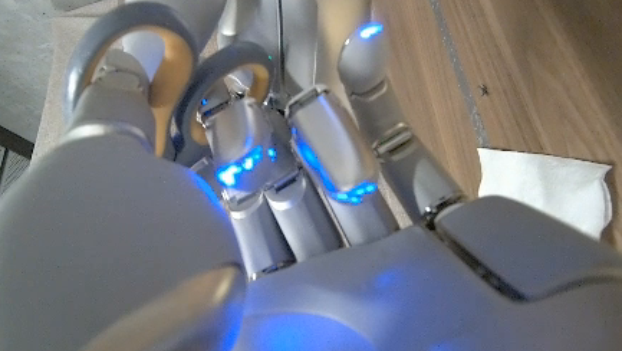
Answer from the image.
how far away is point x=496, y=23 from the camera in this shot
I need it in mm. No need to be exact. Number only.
294
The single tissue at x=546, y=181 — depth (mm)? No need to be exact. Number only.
256
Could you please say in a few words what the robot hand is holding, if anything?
A pair of scissors
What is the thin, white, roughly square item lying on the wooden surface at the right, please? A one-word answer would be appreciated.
Tissue
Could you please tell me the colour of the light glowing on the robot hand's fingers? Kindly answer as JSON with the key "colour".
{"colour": "blue"}
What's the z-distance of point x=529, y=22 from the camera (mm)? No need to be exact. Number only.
255
